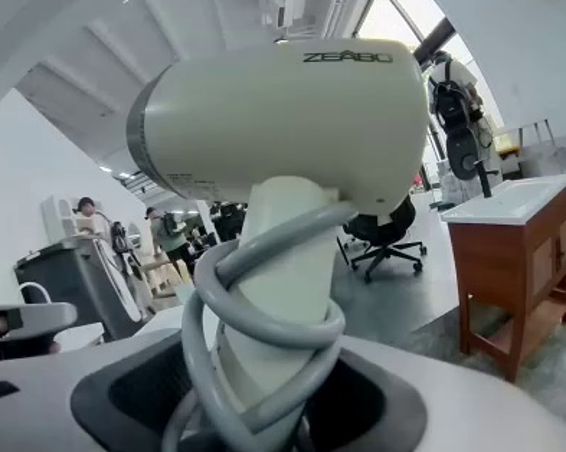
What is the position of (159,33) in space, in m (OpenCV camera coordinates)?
(-2.891, -4.785, 3.697)

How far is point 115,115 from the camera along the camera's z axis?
513.0 cm

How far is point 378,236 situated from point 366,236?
0.265 ft

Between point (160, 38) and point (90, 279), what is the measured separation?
606.6 cm

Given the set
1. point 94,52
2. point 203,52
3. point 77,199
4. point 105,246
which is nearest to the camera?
point 105,246

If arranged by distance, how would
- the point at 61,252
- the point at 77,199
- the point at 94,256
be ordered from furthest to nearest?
1. the point at 77,199
2. the point at 94,256
3. the point at 61,252

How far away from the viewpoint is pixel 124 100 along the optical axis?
484.0cm

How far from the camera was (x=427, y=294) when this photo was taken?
4.056 feet

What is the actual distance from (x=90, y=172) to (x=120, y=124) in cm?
416.4

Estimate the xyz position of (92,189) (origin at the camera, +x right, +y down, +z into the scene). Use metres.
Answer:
(-3.002, -0.577, 2.649)

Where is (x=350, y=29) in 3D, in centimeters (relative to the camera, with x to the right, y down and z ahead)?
(202.0, -526.6, 462.1)

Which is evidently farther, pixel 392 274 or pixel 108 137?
pixel 108 137

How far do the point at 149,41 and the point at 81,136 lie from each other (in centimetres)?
379.4

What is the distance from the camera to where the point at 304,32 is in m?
4.985

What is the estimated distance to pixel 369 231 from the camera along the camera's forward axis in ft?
4.973

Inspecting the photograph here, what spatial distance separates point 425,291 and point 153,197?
690.9 centimetres

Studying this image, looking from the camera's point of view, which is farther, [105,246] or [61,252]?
[105,246]

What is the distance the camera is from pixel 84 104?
410.1 centimetres

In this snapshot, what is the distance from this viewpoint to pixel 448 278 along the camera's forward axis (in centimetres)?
129.1

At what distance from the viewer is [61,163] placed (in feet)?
6.785

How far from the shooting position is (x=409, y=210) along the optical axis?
1.446 metres

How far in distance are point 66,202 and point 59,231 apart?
44.7 centimetres

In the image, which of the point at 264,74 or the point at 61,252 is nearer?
the point at 264,74
